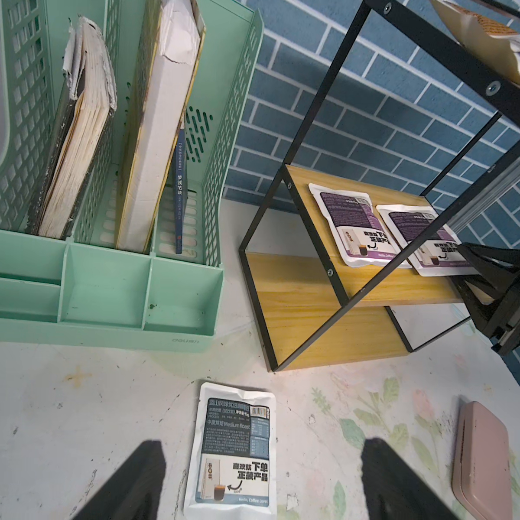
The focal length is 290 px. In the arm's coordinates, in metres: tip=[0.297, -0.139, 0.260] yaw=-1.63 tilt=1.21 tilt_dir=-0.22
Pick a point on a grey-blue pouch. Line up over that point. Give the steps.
Grey-blue pouch: pixel (236, 424)
Where the gripper would land: (152, 509)
Error right in the image ≈ 0.076 m
Error up in the image ≈ 0.077 m
Image right, in the arm's axes = (cos(yaw), sin(yaw)) = (cos(-1.63), sin(-1.63)) = (-0.059, -0.998)
Image up, in the arm's axes = (-sin(yaw), cos(yaw)) = (0.998, -0.059)
Move = error right × image right + error up × image up = 0.076 × (-0.059, -0.998) + 0.077 × (0.998, -0.059) = (0.072, -0.080) m
Goal = tip + move = (0.297, -0.139) + (0.072, -0.080) = (0.369, -0.219) m
Distance to move = √(0.072² + (-0.080)²) = 0.108 m
Lined up already (within 0.02 m)? 0.108 ≥ 0.02, so no
